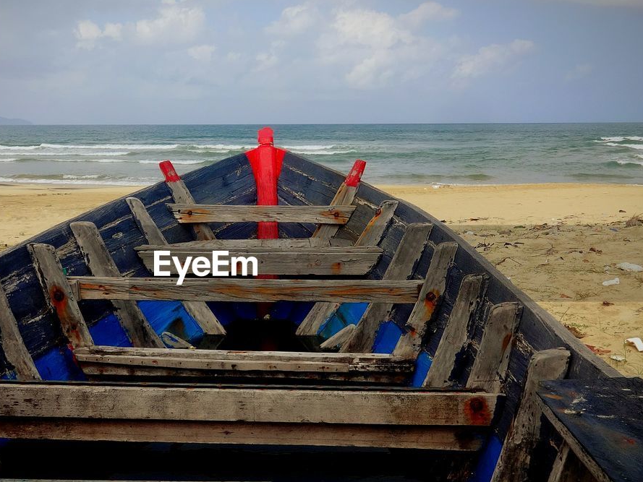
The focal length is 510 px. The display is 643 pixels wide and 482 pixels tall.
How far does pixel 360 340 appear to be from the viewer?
3.96 meters

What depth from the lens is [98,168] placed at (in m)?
25.5

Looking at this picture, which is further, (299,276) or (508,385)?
(299,276)

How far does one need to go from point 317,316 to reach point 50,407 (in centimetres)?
277

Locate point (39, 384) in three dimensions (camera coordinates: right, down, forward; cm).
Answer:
(-124, 63, 212)

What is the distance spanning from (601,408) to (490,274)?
5.23ft

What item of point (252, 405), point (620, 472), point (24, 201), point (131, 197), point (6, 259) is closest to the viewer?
point (620, 472)

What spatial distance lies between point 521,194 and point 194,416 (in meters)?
16.0

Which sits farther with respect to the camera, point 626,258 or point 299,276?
point 626,258

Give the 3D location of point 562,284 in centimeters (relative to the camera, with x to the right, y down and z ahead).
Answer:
(310, 57, 701)

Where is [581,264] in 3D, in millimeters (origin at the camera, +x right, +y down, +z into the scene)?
(3684, 353, 7756)

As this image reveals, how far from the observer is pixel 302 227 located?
577 centimetres

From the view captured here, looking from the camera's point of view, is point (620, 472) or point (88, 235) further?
point (88, 235)

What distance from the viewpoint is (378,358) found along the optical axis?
9.99 ft

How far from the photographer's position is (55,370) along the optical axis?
301 cm

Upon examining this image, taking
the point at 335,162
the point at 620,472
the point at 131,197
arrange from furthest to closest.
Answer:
the point at 335,162
the point at 131,197
the point at 620,472

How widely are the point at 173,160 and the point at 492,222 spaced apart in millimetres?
21405

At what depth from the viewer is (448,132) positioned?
56.2 metres

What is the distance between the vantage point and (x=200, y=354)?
2.94 meters

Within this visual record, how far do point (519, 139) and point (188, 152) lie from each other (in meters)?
28.6

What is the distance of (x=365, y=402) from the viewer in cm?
213

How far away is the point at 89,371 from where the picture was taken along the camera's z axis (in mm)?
3040

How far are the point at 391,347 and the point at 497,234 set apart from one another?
713cm
